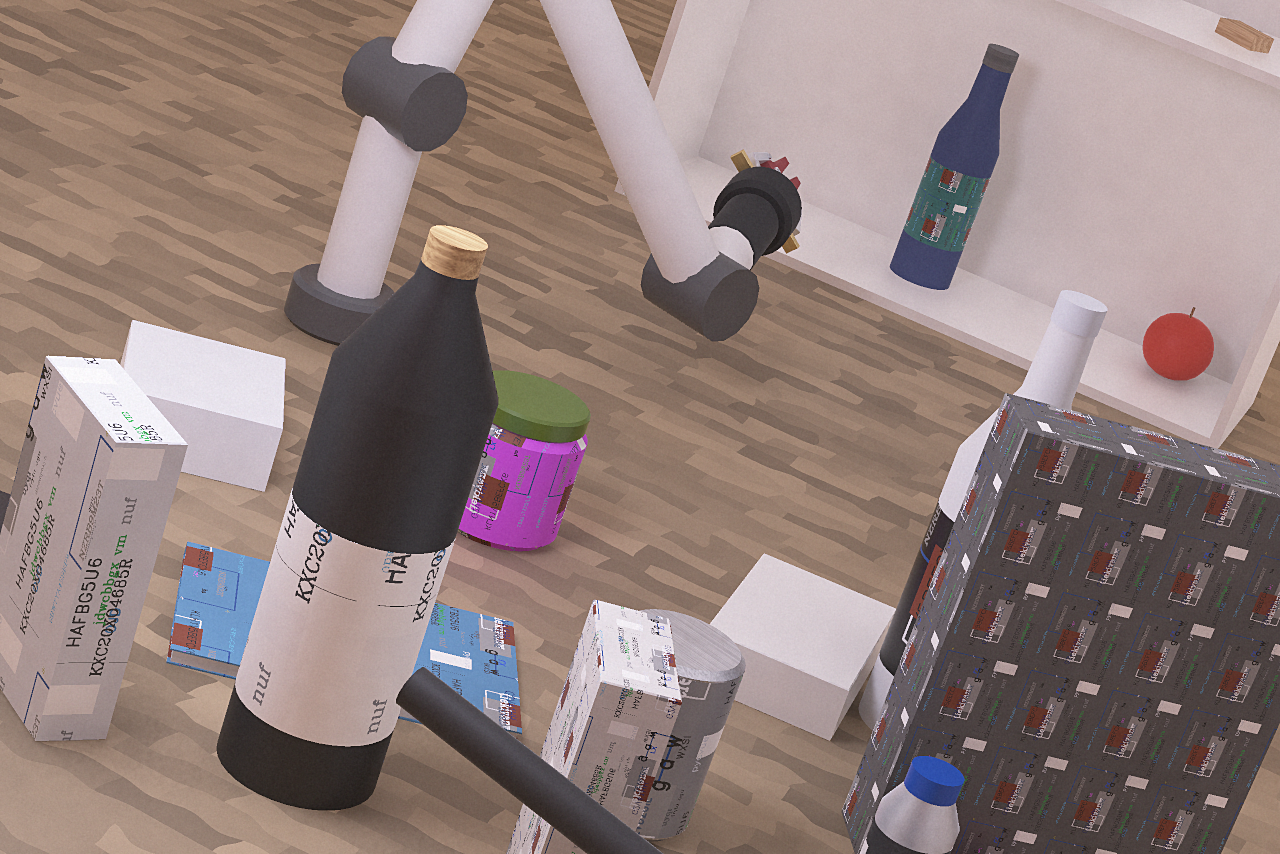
Of the pair the box at column 802, row 644 and the bottle at column 918, row 812, the one farther out is the box.
Of the pair the point at column 209, row 387 and the point at column 824, row 389, the one farther out is the point at column 824, row 389.
Of the pair the point at column 68, row 532 and the point at column 1270, row 754, the one farther out is the point at column 1270, row 754.
Of the pair the point at column 767, row 483 and the point at column 1265, row 250, the one farther out is the point at column 1265, row 250.
The camera sees the point at column 355, row 632 at a depth of 1.45 m.
The distance of the bottle at column 918, row 812 from the box at column 802, row 644 is about 0.26 m.
The straight-line distance between the point at column 824, row 389 and the point at column 767, row 483 is 0.25 m.
The real-world distance between the point at column 68, row 532 and the point at column 209, row 387 is approximately 0.40 m.
